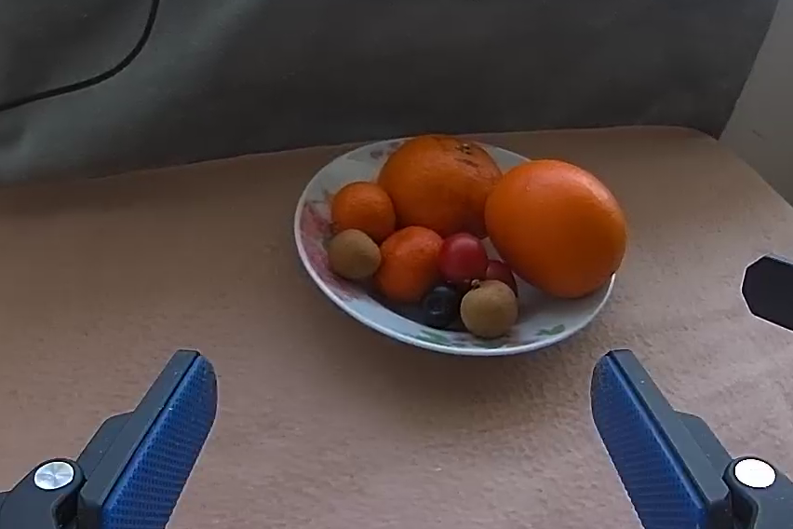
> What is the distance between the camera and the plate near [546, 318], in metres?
0.280
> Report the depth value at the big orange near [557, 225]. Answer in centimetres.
26.8
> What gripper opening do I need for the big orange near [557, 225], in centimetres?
7.4
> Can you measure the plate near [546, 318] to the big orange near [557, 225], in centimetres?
4.9
